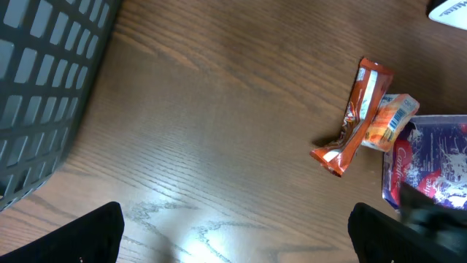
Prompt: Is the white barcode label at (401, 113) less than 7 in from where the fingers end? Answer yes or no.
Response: No

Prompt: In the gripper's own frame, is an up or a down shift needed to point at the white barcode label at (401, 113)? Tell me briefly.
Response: Go down.

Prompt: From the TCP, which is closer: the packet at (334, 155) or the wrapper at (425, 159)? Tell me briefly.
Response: Closest is the packet.

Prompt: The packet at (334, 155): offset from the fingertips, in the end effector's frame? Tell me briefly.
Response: It's 5.2 in right, 3.7 in down and 7.7 in forward.

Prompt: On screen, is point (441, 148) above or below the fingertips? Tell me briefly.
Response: Point (441, 148) appears above the fingertips in the photo.

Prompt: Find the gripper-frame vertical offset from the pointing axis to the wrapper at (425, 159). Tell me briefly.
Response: It's 3.6 in down.

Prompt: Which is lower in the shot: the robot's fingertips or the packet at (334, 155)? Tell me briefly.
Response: In the shot, the robot's fingertips appear lower than the packet at (334, 155).

